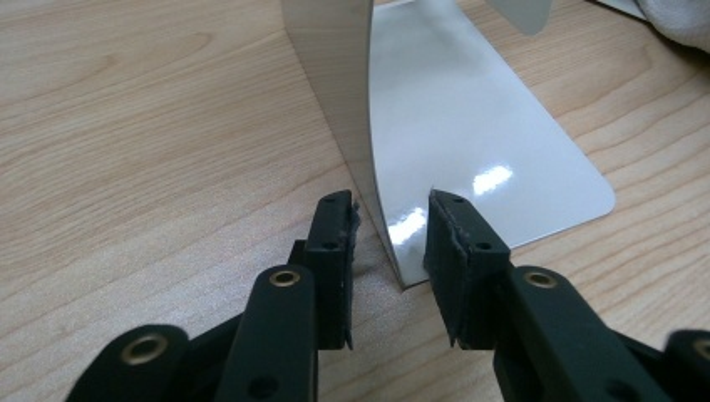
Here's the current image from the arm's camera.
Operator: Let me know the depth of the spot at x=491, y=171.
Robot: Roughly 5.1 inches.
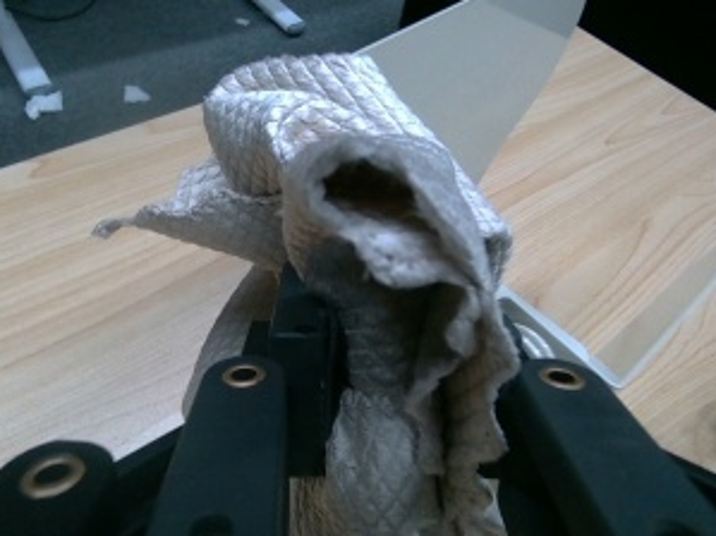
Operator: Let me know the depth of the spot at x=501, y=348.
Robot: Roughly 2.9 inches.
